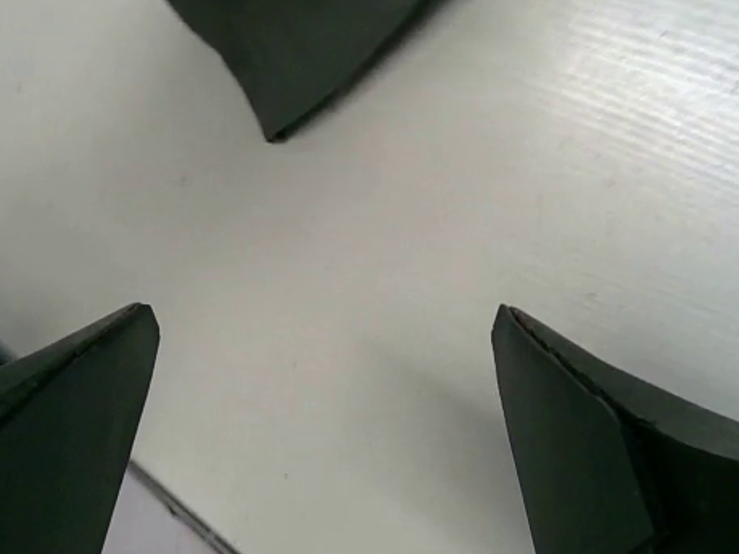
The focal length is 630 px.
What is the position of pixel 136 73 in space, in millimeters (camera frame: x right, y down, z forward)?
(-164, -143, 430)

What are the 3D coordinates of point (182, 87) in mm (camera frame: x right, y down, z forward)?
(-124, -125, 409)

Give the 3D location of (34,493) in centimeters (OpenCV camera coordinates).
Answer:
(-5.1, 3.3, 9.4)

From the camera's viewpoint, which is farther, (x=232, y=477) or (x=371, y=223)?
(x=232, y=477)

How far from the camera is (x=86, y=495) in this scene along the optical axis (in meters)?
0.11

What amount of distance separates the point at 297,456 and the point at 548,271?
0.19 meters

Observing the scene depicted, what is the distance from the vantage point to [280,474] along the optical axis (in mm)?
389

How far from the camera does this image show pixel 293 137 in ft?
1.21

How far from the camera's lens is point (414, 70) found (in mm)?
331

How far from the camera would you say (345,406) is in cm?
36.4

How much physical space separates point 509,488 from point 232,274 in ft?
0.67

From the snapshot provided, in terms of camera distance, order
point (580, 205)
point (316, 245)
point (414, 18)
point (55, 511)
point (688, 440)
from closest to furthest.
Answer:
point (688, 440), point (55, 511), point (580, 205), point (414, 18), point (316, 245)

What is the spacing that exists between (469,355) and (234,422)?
0.17 m

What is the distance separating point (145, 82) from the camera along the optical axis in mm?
426

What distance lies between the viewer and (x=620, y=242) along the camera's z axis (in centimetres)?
28.8

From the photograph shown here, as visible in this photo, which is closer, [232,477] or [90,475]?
[90,475]

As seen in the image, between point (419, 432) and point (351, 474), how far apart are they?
0.05 m

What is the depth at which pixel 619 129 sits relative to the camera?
0.937 ft

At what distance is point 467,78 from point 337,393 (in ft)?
0.61

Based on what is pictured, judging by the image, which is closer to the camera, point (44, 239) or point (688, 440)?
point (688, 440)

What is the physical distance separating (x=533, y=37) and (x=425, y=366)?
0.570ft

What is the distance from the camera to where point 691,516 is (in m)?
0.07

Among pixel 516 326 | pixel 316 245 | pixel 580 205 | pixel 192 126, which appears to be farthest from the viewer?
pixel 192 126
